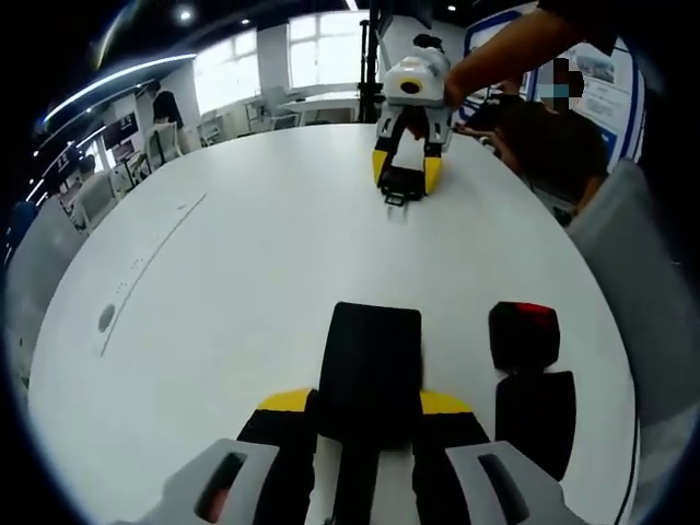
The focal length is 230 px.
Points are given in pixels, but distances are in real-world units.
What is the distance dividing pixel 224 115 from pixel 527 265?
450.8 centimetres

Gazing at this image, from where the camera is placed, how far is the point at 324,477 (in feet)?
0.298

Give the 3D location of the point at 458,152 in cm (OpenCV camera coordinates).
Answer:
(20.7, -27.5, 40.7)

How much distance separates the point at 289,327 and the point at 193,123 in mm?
3907

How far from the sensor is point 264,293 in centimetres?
17.3

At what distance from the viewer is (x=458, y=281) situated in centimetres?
17.9

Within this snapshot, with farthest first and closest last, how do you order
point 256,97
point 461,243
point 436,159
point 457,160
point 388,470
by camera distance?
point 256,97, point 457,160, point 436,159, point 461,243, point 388,470

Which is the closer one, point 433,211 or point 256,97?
point 433,211

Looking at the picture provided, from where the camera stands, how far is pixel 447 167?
33.9 cm

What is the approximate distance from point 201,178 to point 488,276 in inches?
20.67

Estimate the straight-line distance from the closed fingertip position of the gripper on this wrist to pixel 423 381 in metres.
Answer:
0.037

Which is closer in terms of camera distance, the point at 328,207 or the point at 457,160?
the point at 328,207

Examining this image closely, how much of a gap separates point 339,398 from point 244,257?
0.165 m

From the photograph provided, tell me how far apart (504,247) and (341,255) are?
0.168 m

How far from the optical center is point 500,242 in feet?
0.700

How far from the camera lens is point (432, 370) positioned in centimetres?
13.3

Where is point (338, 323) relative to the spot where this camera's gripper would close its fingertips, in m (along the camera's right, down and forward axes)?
(-0.015, -0.037, 0.000)

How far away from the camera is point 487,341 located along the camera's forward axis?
0.470 feet

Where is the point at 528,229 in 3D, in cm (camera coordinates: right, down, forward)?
(21.3, -6.7, 23.3)

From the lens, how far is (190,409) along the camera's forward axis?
108mm

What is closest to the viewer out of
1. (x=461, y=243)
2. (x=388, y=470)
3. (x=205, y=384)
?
(x=388, y=470)

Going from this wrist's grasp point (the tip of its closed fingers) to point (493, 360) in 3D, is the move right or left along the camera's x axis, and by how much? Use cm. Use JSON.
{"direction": "right", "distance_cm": 8.3}

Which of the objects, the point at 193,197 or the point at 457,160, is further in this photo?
the point at 457,160

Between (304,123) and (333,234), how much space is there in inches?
77.59

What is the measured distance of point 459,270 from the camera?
186 mm

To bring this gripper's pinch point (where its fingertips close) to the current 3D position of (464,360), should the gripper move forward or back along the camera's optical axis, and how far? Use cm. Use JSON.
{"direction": "forward", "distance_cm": 2.0}

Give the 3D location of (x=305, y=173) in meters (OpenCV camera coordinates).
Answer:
(-0.085, -0.165, 0.319)
